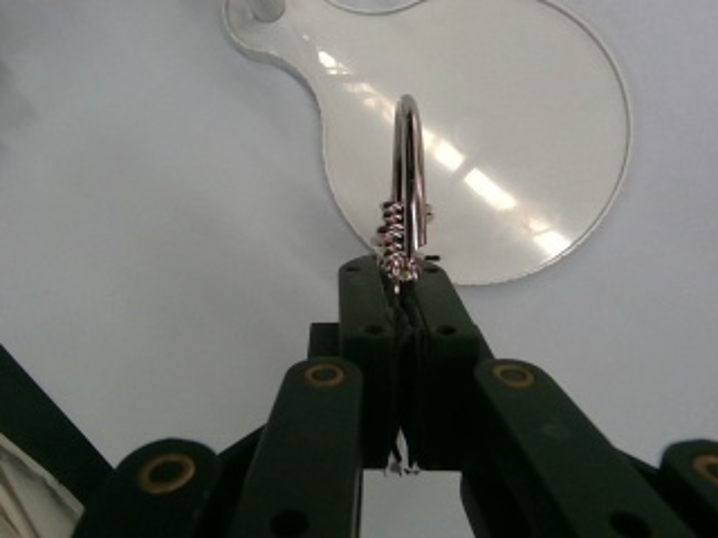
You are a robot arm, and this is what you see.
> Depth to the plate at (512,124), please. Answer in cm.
It's about 27.5 centimeters away.
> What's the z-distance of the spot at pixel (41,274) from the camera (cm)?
The depth is 32.5 centimeters.
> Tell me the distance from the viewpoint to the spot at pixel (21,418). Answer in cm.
About 40.3 centimeters from the camera.
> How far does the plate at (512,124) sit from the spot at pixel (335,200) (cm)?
Just about 11.0 centimeters.
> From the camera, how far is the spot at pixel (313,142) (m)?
It's about 0.300 meters away.
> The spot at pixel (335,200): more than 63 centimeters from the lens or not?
no
